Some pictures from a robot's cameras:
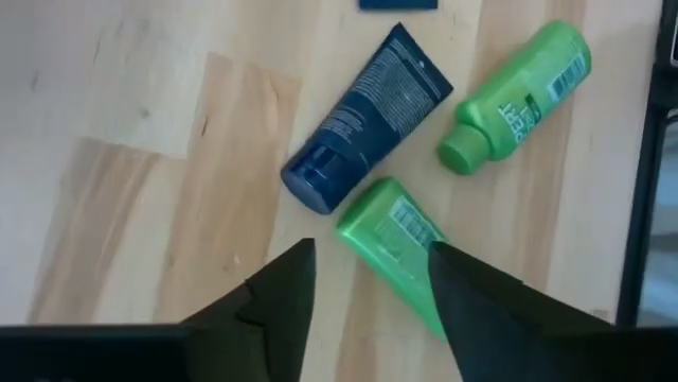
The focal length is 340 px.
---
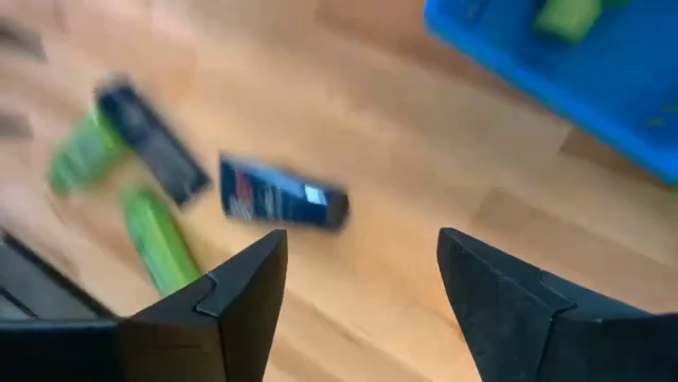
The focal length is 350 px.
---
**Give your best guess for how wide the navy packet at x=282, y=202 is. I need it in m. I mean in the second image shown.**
0.035 m.

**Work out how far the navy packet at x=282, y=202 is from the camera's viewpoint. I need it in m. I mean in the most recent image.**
0.226 m.

